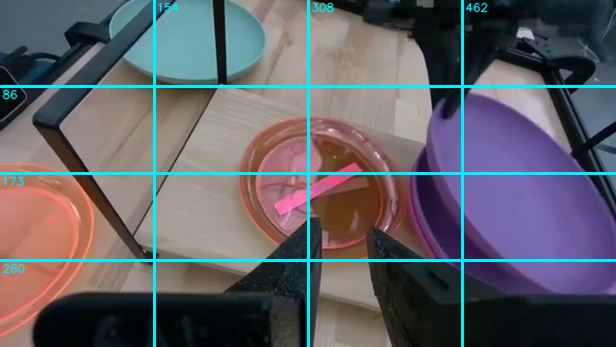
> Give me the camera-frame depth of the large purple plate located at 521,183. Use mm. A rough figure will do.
310
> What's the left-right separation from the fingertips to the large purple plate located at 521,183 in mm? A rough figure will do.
right: 200
